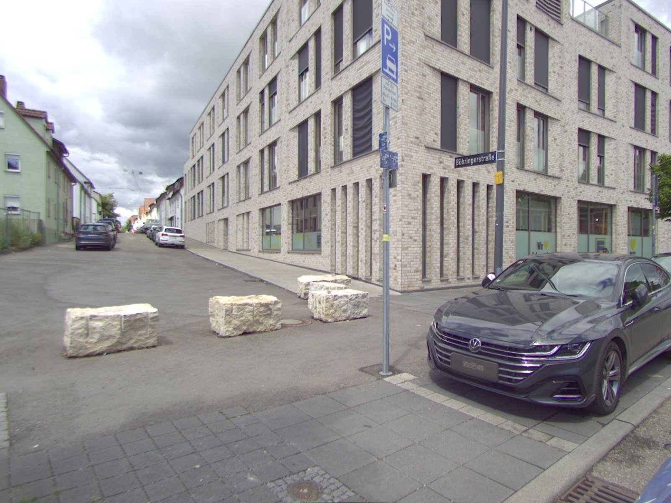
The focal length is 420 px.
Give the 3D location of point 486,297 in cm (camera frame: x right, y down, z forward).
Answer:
(168, 50, 457)

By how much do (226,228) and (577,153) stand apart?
2522cm

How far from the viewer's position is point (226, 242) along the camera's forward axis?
34.1 metres

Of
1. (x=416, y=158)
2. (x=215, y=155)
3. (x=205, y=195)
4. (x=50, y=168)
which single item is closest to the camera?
(x=416, y=158)

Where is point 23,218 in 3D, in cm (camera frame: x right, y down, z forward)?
(-1675, -174, 2298)

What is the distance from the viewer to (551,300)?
4.18 meters

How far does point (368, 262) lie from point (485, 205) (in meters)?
4.69

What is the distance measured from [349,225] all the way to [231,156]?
19.0 metres

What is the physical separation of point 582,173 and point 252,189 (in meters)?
18.4

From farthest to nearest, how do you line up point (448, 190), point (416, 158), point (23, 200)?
point (23, 200), point (448, 190), point (416, 158)

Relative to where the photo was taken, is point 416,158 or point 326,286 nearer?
point 326,286

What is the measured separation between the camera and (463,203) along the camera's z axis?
559 inches

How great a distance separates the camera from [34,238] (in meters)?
24.7

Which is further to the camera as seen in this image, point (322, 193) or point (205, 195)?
point (205, 195)

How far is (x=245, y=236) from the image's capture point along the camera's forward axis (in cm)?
2798

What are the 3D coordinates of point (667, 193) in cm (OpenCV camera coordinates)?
(1080, -183, 1314)

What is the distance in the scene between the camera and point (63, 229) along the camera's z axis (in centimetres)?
3463

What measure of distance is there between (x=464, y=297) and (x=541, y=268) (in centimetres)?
207

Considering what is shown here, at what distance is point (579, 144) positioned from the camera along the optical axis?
63.1 feet

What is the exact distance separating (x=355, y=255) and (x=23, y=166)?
24189 mm

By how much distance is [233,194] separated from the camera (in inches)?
1201

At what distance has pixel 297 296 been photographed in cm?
1024

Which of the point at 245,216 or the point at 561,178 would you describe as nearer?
the point at 561,178
